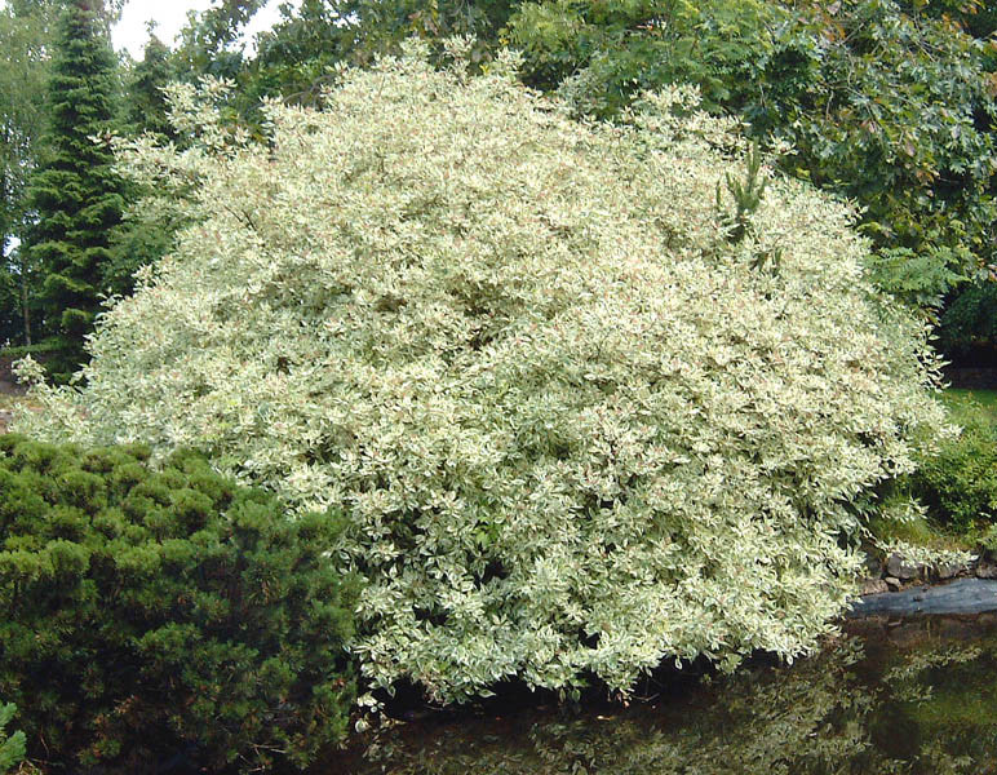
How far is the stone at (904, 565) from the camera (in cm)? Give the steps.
Endpoints: (885, 560), (921, 578)
Physical span ≈ 29.1 cm
Apparent span = sqrt((921 - 885)^2 + (578 - 560)^2) = 40 px
Focal length ≈ 950 px
Depth = focal length * physical span / apparent span = 950 * 29.1 / 40 = 691.1 cm
